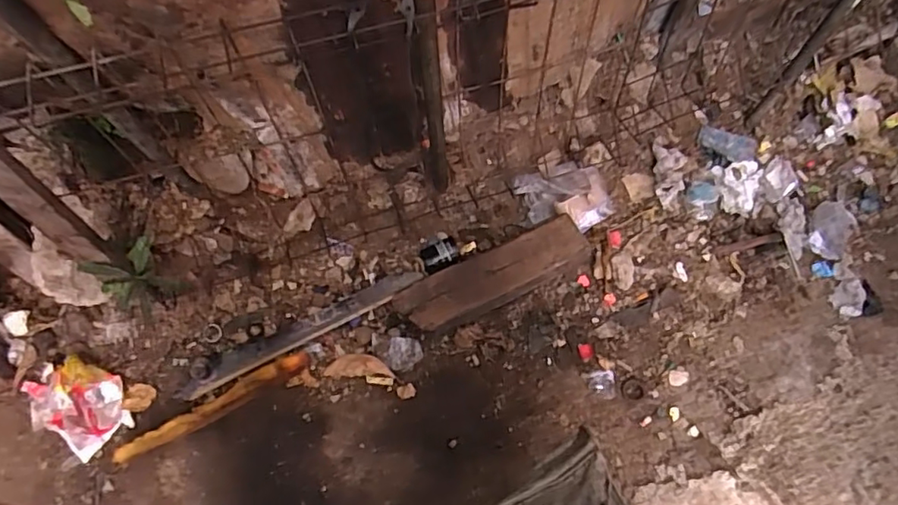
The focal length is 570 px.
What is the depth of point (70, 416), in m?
1.220
